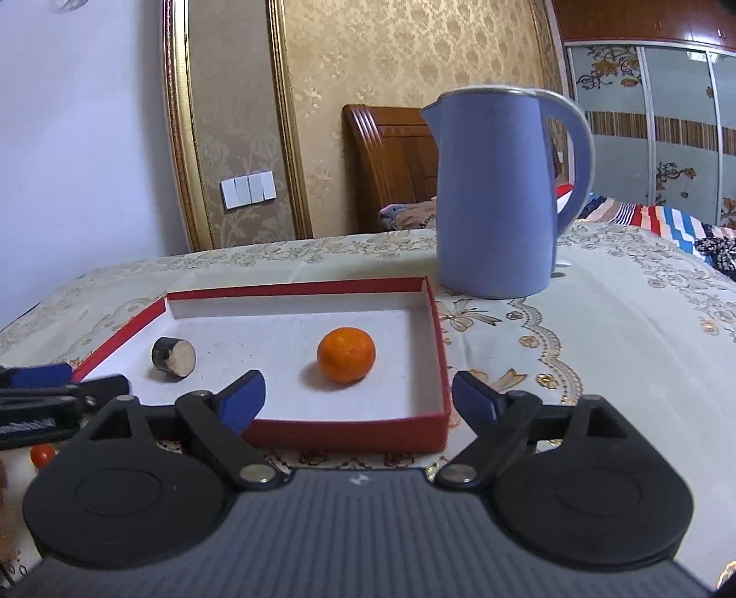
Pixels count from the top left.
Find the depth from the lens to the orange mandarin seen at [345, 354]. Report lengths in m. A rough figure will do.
0.25 m
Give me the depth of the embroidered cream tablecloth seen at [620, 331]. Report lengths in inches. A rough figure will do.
10 in
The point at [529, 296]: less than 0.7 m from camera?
yes
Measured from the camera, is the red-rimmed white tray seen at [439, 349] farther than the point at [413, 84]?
no
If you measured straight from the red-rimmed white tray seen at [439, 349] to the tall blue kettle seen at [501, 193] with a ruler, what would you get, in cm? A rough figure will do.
20 cm
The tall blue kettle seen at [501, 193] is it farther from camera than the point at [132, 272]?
no
